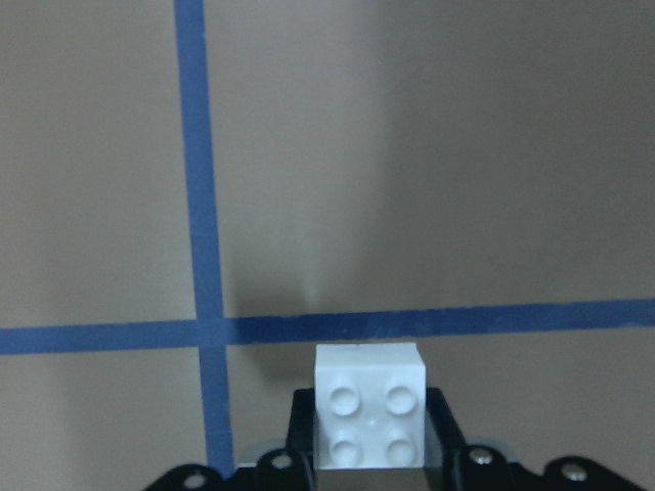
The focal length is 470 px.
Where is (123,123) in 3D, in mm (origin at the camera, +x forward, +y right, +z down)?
(181, -79, -48)

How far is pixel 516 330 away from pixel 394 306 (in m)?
0.05

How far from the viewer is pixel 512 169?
18.4cm

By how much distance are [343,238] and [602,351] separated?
11.5 centimetres

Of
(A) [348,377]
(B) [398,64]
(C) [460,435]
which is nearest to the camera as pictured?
(C) [460,435]

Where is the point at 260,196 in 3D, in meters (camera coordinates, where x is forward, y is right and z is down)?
(0.185, -0.027, -0.020)

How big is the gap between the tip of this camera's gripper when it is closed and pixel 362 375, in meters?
0.02

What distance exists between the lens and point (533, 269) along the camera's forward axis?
0.618ft

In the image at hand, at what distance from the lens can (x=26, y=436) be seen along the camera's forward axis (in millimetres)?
192

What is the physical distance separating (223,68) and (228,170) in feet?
0.13

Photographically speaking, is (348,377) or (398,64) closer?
(348,377)

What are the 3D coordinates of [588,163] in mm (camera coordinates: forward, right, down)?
(184, 100, -33)

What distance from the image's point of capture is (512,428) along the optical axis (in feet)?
0.65

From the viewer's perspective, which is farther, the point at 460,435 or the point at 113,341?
the point at 113,341

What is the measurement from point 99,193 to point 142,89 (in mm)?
43

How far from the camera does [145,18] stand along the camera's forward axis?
6.98 inches

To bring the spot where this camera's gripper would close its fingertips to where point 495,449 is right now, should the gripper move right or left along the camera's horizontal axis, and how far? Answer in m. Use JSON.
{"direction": "right", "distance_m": 0.027}

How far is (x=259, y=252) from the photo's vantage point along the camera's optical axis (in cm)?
18.6

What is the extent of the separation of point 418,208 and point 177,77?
105 millimetres

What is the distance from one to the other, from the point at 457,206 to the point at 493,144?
0.03 m

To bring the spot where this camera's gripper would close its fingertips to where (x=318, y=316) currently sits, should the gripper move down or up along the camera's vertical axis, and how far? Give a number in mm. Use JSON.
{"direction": "up", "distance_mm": 30}

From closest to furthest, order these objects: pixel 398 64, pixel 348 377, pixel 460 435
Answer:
pixel 460 435
pixel 348 377
pixel 398 64

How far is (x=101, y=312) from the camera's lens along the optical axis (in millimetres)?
186

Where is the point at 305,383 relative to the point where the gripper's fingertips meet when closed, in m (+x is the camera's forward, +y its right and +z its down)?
(0.032, -0.022, -0.002)

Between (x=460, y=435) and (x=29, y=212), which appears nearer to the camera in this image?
(x=460, y=435)

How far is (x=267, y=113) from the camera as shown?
18.2 cm

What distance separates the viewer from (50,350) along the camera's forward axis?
18.7 centimetres
